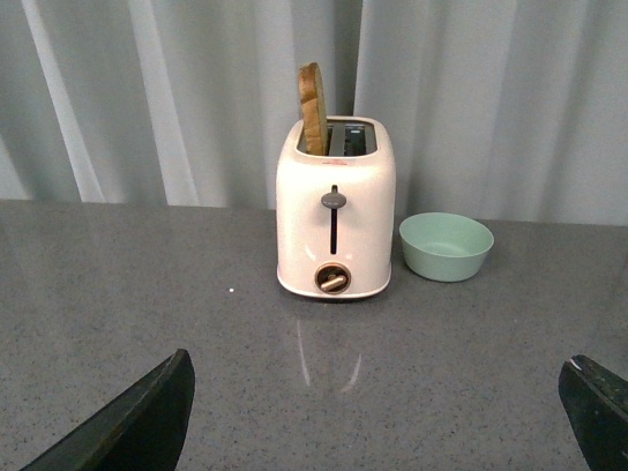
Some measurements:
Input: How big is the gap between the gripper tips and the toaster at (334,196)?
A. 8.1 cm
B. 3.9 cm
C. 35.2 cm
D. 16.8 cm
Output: C. 35.2 cm
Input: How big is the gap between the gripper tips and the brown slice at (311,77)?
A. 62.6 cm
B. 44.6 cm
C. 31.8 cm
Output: B. 44.6 cm
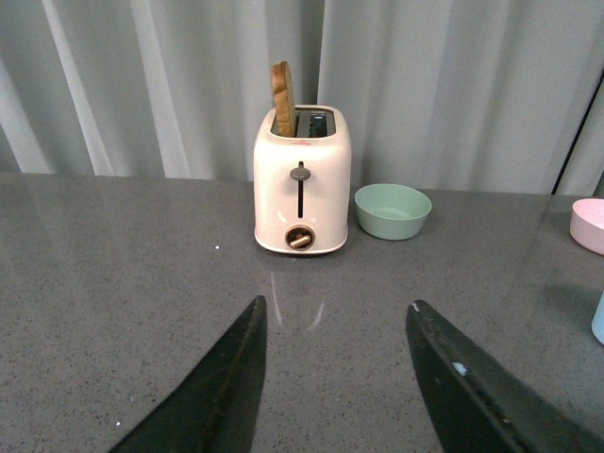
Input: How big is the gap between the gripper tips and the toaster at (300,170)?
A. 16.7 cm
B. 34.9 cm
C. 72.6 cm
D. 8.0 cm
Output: B. 34.9 cm
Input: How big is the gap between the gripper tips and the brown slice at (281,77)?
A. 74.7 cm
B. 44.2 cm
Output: B. 44.2 cm
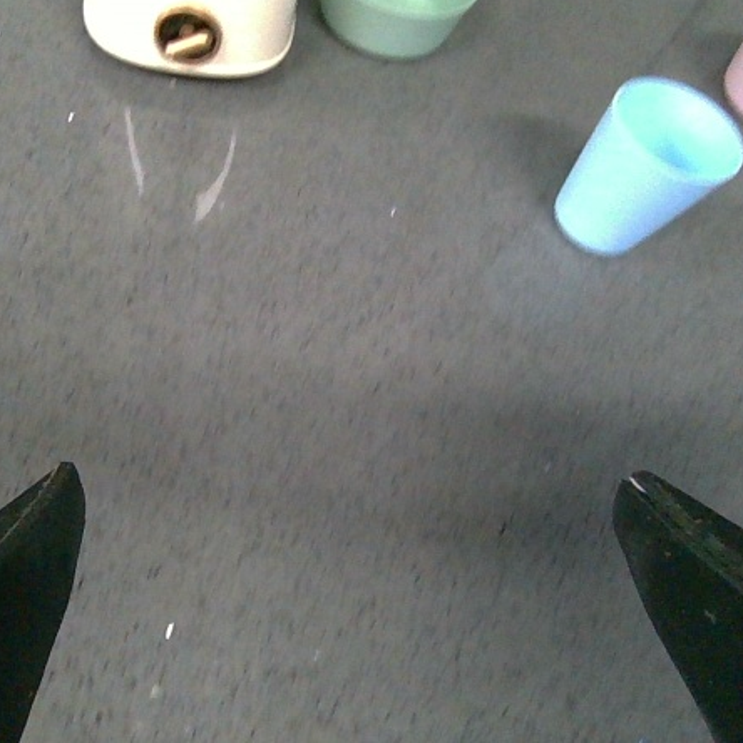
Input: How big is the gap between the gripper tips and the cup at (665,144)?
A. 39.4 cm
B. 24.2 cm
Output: A. 39.4 cm
